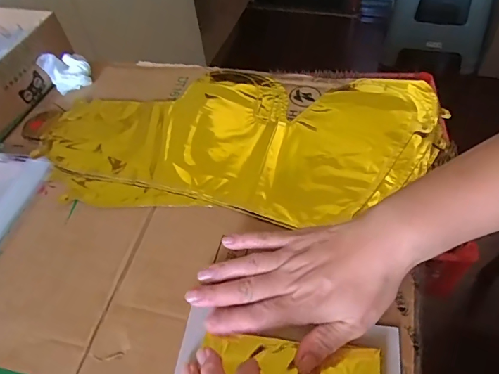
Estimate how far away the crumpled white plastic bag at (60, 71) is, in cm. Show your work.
Endpoints: (37, 65), (90, 65)
Physical size ≈ 6.7 cm
Apparent size = 90 - 37 = 53 px
Focal length ≈ 410 px
Depth = focal length * physical size / apparent size = 410 * 6.7 / 53 = 51.8 cm
